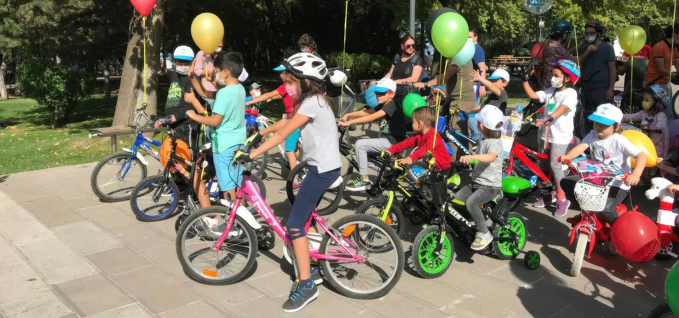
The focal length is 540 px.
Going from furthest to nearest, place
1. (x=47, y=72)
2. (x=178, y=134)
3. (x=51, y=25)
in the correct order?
(x=51, y=25)
(x=47, y=72)
(x=178, y=134)

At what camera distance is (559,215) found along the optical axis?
622 cm

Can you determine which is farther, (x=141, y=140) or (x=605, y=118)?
(x=141, y=140)

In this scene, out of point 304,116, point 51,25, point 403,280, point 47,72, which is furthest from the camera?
point 51,25

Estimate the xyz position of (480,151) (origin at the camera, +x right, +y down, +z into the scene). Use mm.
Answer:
(1205, -65, 4629)

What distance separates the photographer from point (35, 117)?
16156mm

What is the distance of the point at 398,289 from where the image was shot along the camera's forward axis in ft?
14.4

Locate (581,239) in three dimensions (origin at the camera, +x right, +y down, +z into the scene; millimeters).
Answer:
(1995, 662, 4445)

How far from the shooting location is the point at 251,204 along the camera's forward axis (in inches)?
168

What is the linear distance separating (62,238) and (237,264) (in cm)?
217

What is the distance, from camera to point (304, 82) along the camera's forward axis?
3.90 meters

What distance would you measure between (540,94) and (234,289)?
4131mm

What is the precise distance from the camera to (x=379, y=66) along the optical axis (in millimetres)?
21219

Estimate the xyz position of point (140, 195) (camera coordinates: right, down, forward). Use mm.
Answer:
(-2209, 406, 5988)

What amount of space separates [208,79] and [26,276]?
291cm

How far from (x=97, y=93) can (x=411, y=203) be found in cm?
2452

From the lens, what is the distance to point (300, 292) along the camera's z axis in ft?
13.2

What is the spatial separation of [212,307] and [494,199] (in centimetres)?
253

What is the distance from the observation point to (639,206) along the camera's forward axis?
263 inches

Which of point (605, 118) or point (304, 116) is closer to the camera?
point (304, 116)

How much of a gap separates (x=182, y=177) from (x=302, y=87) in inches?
108

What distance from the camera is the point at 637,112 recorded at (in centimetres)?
733

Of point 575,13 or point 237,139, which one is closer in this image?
point 237,139
